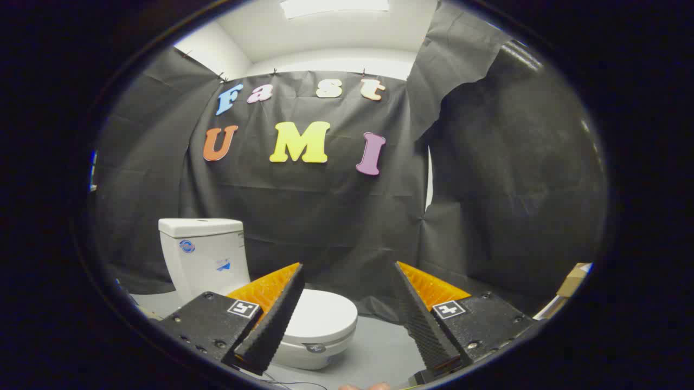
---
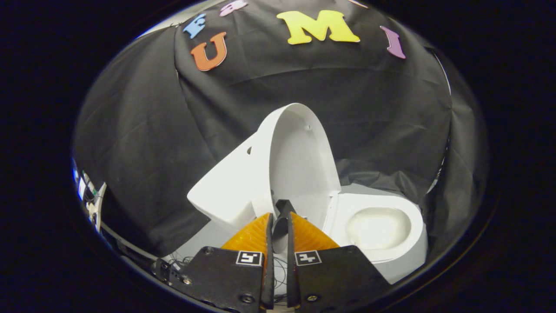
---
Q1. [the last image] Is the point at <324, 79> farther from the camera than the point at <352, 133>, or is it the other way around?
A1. point at <352, 133>

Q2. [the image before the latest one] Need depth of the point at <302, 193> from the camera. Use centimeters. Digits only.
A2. 111.1

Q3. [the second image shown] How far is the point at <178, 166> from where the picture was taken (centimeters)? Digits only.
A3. 89.3

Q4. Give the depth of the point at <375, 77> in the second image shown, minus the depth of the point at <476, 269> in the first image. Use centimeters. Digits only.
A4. 7.8

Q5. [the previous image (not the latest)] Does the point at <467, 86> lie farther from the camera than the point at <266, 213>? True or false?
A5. false

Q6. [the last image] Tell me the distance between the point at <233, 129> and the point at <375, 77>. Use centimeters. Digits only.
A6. 105.7

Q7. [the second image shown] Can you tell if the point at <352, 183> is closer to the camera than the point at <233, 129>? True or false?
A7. false

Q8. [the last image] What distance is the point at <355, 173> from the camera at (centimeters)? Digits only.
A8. 110.9

